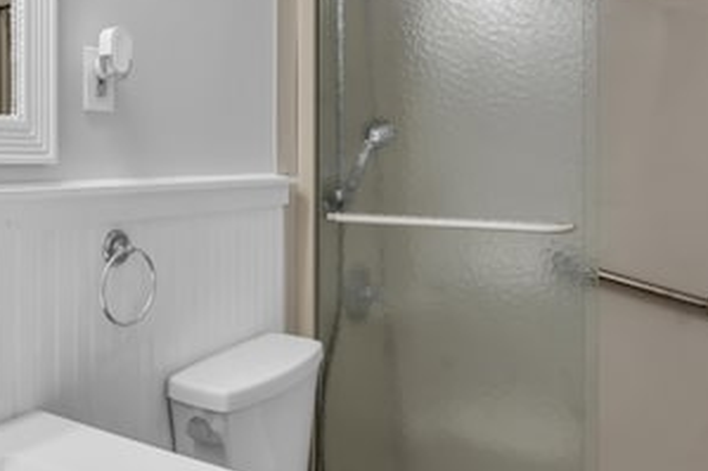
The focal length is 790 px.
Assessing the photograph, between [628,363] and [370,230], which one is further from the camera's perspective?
[628,363]

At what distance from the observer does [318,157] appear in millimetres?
2114

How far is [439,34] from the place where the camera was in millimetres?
1923

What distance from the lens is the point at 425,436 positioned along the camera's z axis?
2096mm

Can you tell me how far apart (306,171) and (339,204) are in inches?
4.9

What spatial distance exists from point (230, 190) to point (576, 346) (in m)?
0.85

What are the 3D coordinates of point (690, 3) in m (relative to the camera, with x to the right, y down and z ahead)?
(0.97, -0.68, 2.38)

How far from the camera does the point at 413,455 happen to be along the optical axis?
211 cm

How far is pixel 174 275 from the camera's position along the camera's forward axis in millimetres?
1604

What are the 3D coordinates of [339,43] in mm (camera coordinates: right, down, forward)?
(-40, -516, 2082)

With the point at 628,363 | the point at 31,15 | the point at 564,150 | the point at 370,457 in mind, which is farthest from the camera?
the point at 628,363

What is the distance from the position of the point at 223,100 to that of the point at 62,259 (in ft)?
1.99

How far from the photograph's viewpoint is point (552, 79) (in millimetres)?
1813

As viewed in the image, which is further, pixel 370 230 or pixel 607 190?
pixel 607 190

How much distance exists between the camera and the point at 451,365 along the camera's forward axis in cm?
204

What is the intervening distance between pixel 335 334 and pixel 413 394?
0.25 meters

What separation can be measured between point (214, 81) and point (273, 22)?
324 mm

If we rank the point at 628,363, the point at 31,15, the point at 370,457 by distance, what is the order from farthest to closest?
1. the point at 628,363
2. the point at 370,457
3. the point at 31,15

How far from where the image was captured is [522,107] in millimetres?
1851

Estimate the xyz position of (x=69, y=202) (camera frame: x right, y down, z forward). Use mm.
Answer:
(-492, -56, 1313)

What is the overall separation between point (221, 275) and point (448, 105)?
2.25ft

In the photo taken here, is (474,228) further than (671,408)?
No

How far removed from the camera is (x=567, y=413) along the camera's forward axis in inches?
75.7
